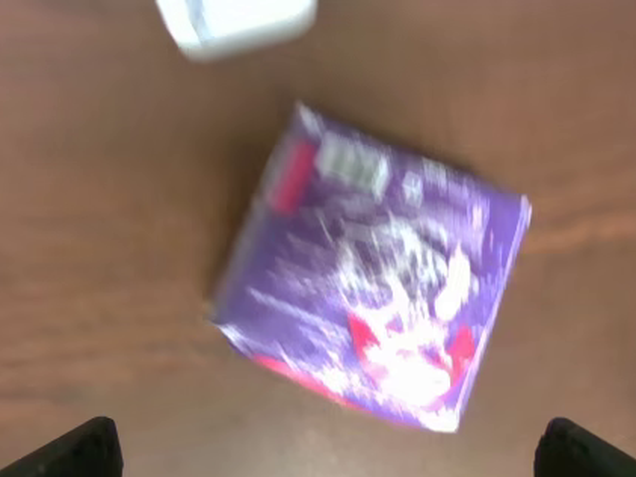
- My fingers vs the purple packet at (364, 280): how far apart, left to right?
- 0.7 in to the right, roughly.
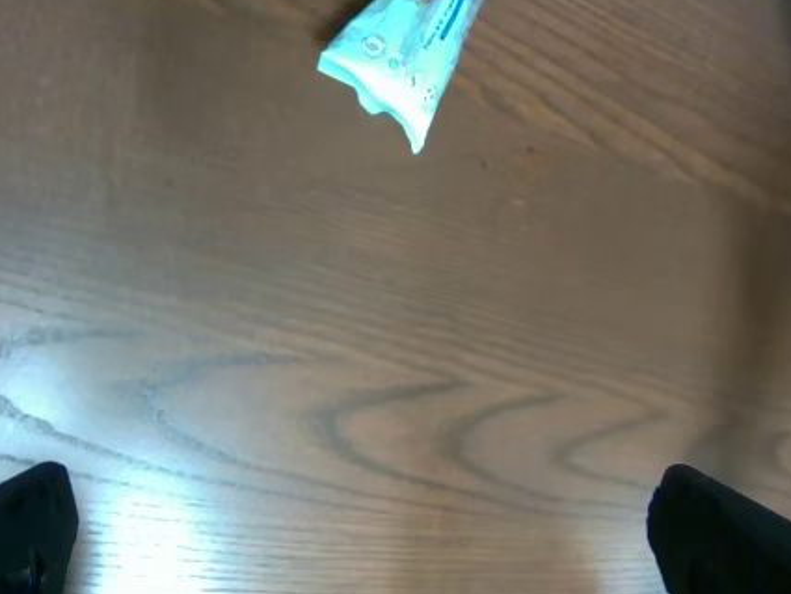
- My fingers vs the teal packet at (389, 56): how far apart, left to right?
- 0.7 in to the right, roughly.
